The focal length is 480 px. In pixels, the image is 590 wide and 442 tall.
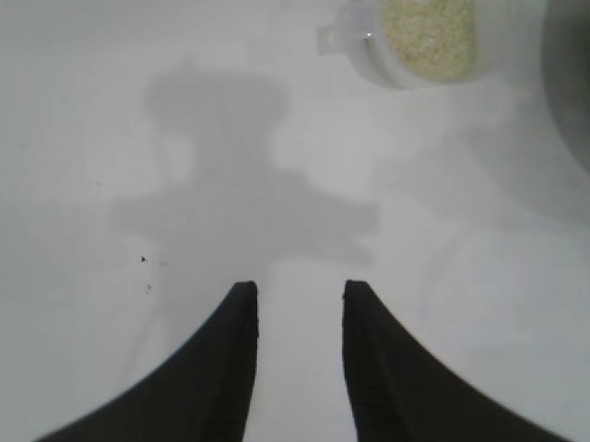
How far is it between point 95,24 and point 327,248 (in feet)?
0.664

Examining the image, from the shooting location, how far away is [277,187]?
31.2cm

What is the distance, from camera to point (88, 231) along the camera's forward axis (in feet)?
1.038

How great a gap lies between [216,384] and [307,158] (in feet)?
0.796

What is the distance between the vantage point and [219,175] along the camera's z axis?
0.311 m

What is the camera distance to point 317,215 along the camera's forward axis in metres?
0.315

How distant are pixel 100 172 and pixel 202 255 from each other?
0.085 m

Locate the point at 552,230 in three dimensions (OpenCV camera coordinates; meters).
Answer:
(0.167, 0.014, 0.317)

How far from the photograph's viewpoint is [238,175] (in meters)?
0.311

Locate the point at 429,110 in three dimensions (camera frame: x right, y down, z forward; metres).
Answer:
(0.082, -0.063, 0.304)

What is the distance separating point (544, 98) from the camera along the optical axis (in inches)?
11.92

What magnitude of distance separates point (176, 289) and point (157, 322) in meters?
0.027

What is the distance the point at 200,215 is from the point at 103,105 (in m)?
0.092

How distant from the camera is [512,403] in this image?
337mm

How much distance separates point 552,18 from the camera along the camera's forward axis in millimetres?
294

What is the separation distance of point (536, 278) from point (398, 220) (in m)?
0.102

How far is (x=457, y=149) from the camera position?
30.8cm

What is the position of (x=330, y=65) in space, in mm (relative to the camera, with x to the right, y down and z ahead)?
(19, -90, 299)
